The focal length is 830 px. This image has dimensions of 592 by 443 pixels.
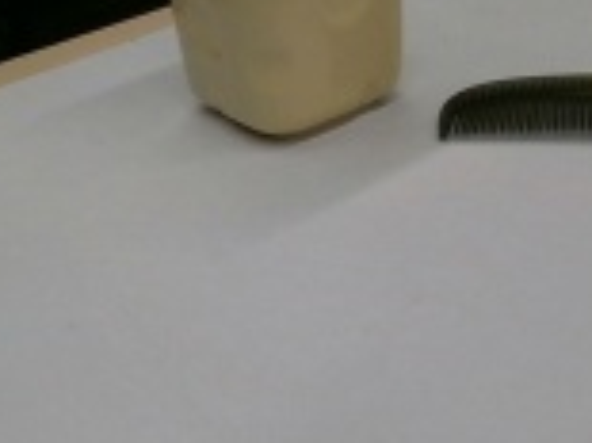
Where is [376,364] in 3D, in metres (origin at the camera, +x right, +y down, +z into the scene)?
(0.024, 0.042, 0.242)

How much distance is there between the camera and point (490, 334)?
0.814 feet

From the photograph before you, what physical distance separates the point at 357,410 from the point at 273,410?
2.4 centimetres

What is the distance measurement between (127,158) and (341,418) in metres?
0.191

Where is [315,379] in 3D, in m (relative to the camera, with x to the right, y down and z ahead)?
(0.006, 0.046, 0.239)

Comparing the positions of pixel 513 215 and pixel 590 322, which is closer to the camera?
pixel 590 322

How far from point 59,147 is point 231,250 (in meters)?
0.132

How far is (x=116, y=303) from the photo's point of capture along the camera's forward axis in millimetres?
281

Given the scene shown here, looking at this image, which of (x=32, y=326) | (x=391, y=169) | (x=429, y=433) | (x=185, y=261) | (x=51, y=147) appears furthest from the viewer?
(x=51, y=147)

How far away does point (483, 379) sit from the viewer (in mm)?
232

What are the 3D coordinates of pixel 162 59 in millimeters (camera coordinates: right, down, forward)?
(-75, -90, 473)

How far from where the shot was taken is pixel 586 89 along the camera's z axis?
349 millimetres

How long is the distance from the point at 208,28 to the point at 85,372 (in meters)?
0.172

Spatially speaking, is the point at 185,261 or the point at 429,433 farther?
the point at 185,261

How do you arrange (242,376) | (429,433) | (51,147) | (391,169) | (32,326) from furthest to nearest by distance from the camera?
1. (51,147)
2. (391,169)
3. (32,326)
4. (242,376)
5. (429,433)

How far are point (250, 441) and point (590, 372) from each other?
9.7 cm

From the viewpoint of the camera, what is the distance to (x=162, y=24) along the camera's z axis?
1.879 feet

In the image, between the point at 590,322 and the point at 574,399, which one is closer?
the point at 574,399

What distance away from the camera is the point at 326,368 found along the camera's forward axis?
24.3 cm

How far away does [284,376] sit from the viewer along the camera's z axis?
24.2cm

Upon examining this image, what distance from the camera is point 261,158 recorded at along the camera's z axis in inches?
14.20

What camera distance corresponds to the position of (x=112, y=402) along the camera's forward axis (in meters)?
0.239
